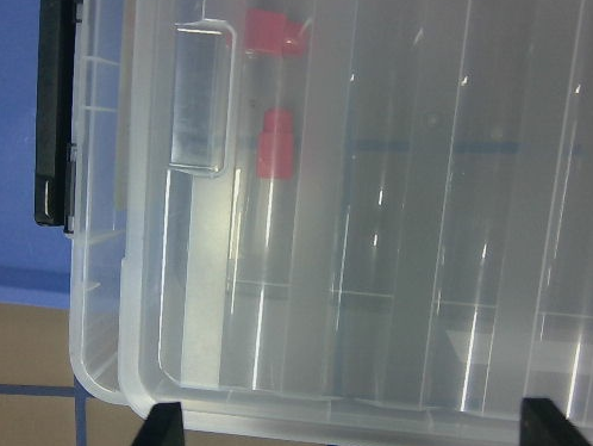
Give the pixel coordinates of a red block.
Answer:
(275, 146)

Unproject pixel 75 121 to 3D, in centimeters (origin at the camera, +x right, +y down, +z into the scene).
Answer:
(-12.7, -5.8, 31.8)

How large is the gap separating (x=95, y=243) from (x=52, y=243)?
18.6cm

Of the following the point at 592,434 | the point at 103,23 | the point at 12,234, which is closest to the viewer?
the point at 103,23

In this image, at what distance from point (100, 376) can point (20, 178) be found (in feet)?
0.773

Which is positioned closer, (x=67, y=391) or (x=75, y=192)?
(x=75, y=192)

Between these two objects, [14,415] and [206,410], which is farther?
[14,415]

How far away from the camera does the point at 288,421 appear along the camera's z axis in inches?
12.56

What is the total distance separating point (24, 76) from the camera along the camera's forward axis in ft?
1.552

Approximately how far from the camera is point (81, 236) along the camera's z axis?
0.324 m

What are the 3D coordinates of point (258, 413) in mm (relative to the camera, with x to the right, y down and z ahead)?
(-22, 109, 321)

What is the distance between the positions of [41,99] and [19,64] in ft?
0.573

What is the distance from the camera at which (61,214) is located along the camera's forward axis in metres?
0.341

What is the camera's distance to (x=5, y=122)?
1.573 ft

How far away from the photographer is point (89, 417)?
1.710 ft

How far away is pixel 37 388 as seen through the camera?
0.517 m

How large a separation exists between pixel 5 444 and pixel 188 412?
30.6 cm

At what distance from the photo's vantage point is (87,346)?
0.331m
